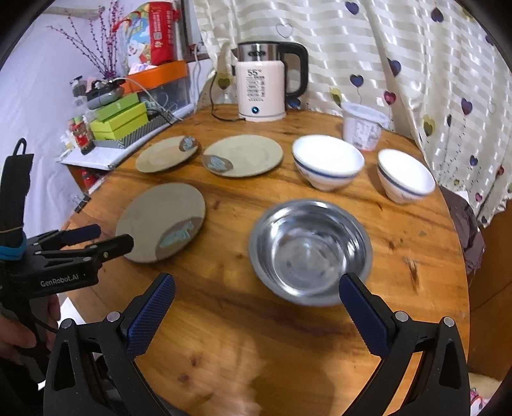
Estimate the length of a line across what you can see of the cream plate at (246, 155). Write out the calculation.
Actual size ≈ 14.7 cm
Edges: (202, 161), (282, 150)
Size in the image = sqrt((282 - 202)^2 + (161 - 150)^2) = 81 px
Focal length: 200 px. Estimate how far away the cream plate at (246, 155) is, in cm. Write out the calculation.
Depth = focal length * actual size / size in the image = 200 * 14.7 / 81 = 36.3 cm
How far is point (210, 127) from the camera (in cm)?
49.6
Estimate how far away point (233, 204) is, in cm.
28.6
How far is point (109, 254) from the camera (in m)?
0.133
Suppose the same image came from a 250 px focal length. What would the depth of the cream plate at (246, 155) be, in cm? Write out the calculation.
Depth = focal length * actual size / size in the image = 250 * 14.7 / 81 = 45.4 cm
